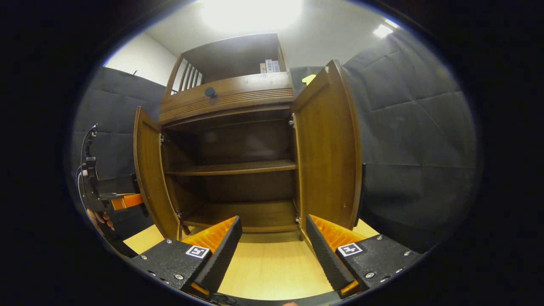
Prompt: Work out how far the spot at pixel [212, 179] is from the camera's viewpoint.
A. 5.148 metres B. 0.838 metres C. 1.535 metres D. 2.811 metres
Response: B.

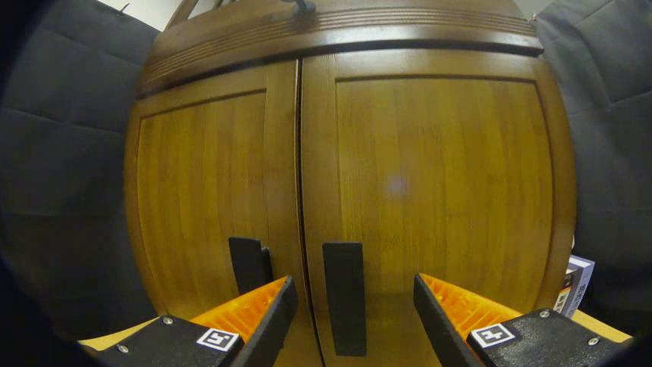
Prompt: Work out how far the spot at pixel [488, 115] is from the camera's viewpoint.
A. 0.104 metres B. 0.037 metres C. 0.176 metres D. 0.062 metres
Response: C.

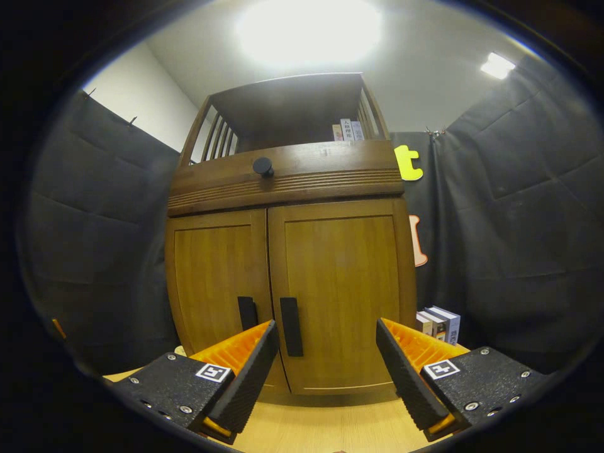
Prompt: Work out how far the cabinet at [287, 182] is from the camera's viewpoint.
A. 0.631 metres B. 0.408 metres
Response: B.

